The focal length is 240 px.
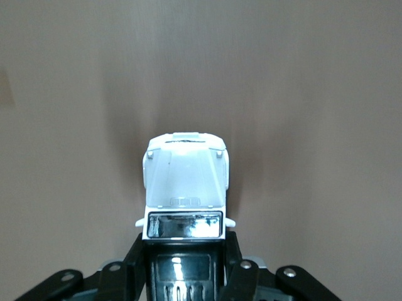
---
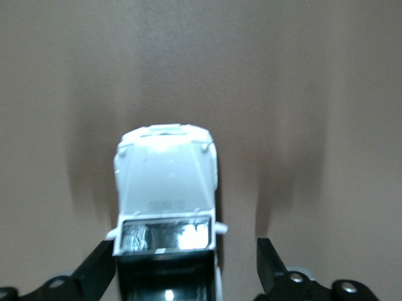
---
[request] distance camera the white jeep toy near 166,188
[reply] ~127 millimeters
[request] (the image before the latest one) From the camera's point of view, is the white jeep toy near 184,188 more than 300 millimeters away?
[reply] no
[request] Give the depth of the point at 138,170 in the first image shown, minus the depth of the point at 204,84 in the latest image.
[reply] 29 millimeters
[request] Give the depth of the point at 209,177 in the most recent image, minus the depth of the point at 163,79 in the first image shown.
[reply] -22 millimeters
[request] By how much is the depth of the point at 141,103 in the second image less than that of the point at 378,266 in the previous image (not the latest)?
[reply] 46 millimeters
